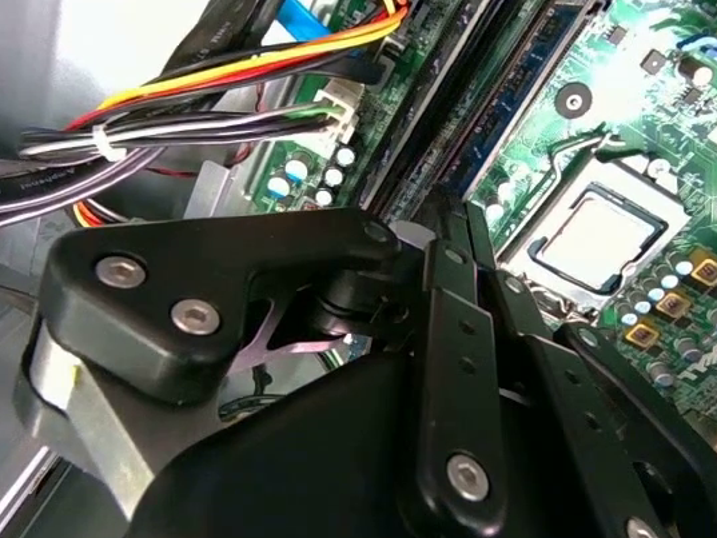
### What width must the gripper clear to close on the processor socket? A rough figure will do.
5 cm

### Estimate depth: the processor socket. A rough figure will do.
19 cm

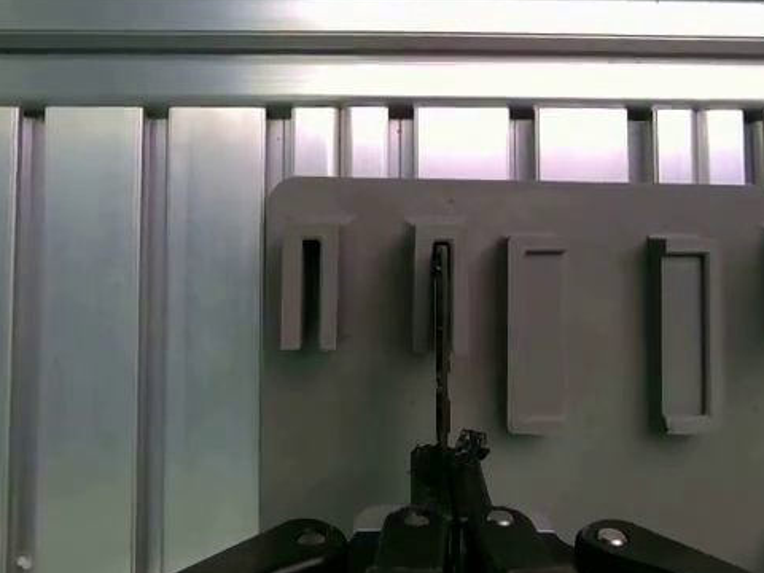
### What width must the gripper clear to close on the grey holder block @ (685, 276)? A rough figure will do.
2 cm

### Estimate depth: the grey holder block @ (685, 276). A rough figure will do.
19 cm

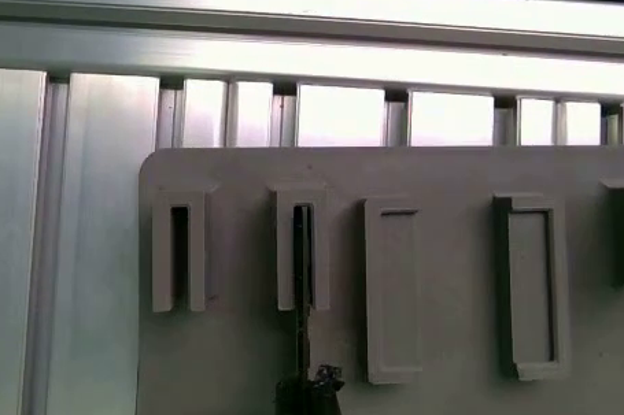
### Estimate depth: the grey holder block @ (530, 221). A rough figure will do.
18 cm

